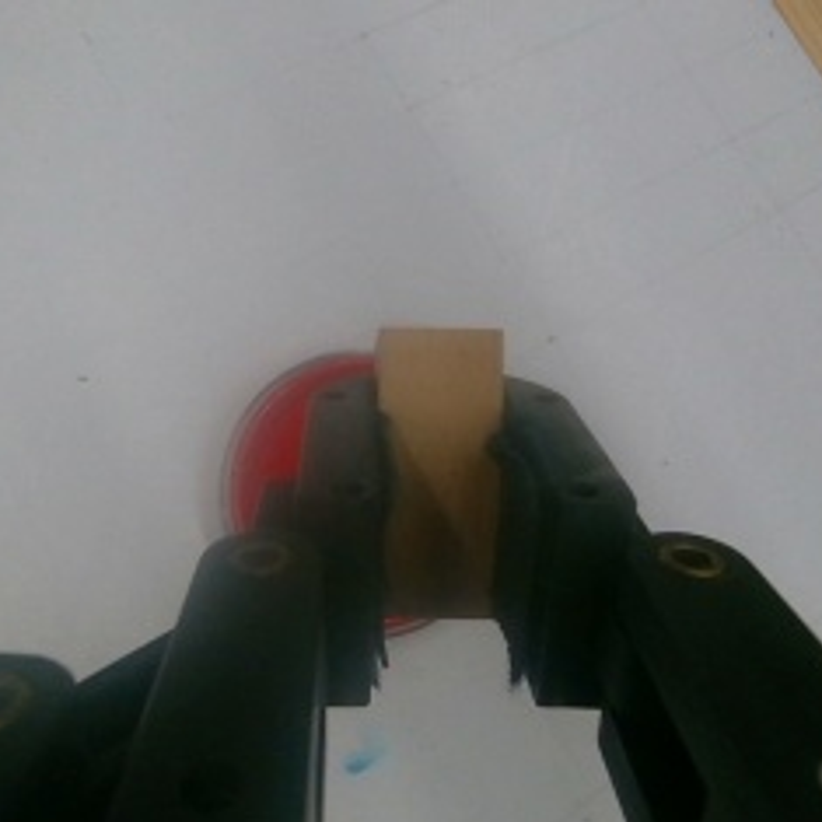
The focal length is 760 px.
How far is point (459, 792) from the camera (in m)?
0.21
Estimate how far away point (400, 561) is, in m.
0.10
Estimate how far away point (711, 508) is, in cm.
24.2
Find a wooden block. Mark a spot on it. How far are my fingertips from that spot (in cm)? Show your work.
Where the fingertips would meet: pixel (429, 463), depth ≈ 11.2 cm
Wooden block: pixel (438, 365), depth ≈ 9.4 cm
Forward = object depth - fingertip depth = 9.4 - 11.2 = -1.8 cm
Right of the fingertips ≈ 0.0 cm
Down from the fingertips ≈ -1.3 cm
Distance = √(forward² + right² + down²) = √((-1.8)² + 0.0² + (-1.3)²) = 2.2 cm
